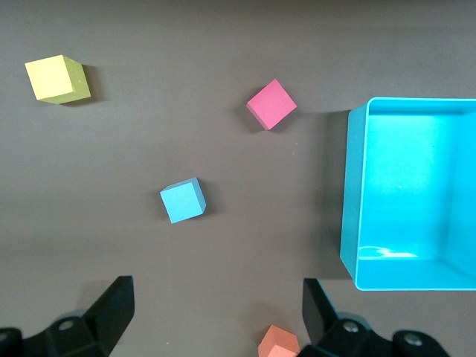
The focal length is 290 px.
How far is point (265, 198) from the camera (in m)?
0.561
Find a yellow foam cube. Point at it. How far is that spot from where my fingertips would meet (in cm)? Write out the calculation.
Where the fingertips would meet: pixel (220, 284), depth ~ 16.4 cm
Yellow foam cube: pixel (56, 77), depth ~ 46.7 cm
Ahead = object depth - fingertip depth = 46.7 - 16.4 = 30.3 cm
Right of the fingertips ~ -28.9 cm
Down from the fingertips ~ -22.7 cm
Distance = sqrt(ahead**2 + right**2 + down**2) = sqrt(30.3**2 + (-28.9)**2 + (-22.7)**2) = 47.6 cm
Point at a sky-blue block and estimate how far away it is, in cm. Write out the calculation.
Pixel: (182, 197)
Opposite edges: (165, 206), (202, 194)
Apparent span = sqrt((202 - 165)**2 + (206 - 194)**2) = 39 px
Real span ~ 6.9 cm
Depth = focal length * real span / apparent span = 290 * 6.9 / 39 = 51.3 cm
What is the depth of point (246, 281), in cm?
58.7
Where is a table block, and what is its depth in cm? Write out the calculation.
Pixel: (271, 104)
Opposite edges: (256, 118), (286, 92)
Apparent span = sqrt((286 - 256)**2 + (118 - 92)**2) = 40 px
Real span ~ 6.5 cm
Depth = focal length * real span / apparent span = 290 * 6.5 / 40 = 47.1 cm
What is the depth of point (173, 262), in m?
0.578
